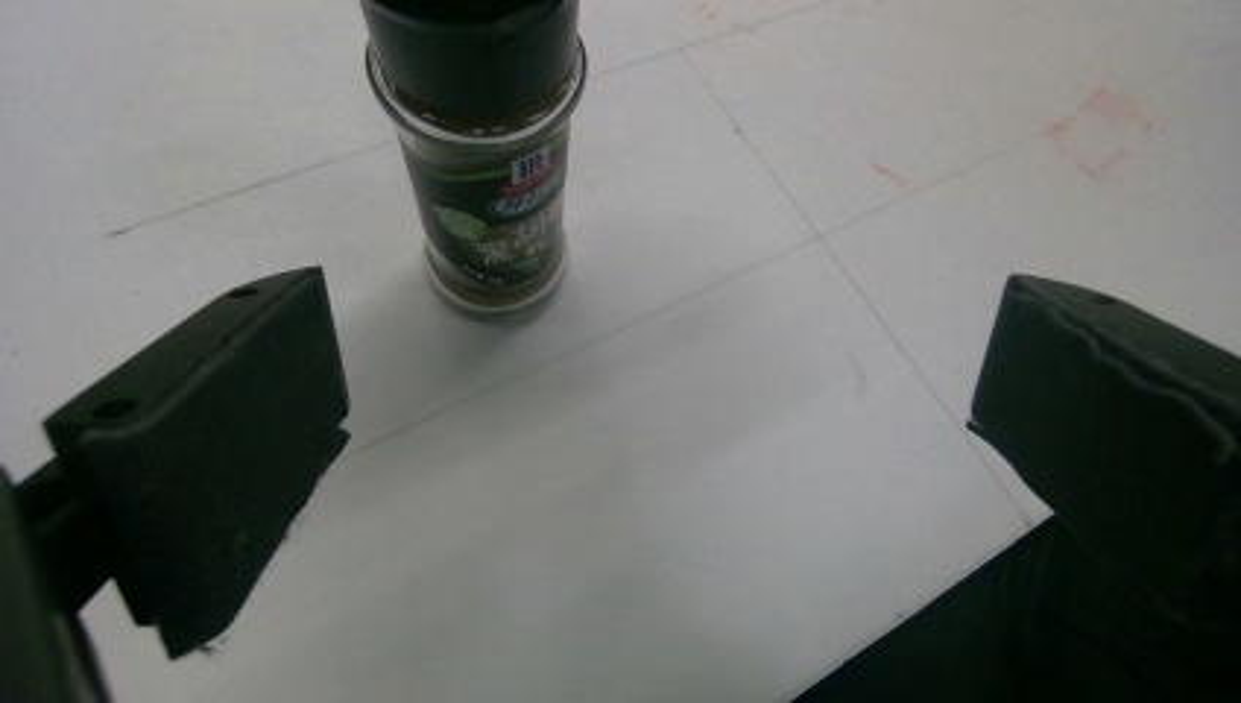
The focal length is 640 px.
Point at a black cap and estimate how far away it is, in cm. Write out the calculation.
Position in the image: (475, 57)
Opposite edges: (379, 62), (575, 62)
Size in the image = 575 - 379 = 196 px
Physical size ~ 3.4 cm
Distance = focal length * physical size / size in the image = 640 * 3.4 / 196 = 11.1 cm
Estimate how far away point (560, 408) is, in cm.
17.8
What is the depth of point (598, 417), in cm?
17.8
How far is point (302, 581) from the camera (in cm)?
15.3
